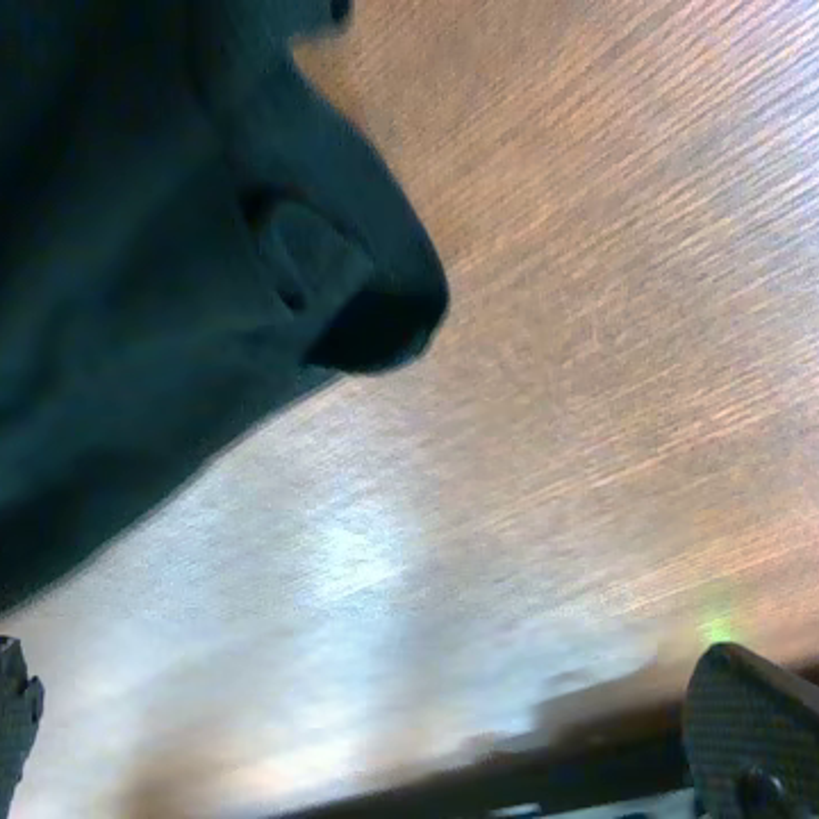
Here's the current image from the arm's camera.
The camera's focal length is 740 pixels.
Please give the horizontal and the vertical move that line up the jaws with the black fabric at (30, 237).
left: 95 mm / up: 28 mm
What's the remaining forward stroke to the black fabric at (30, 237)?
about 139 mm
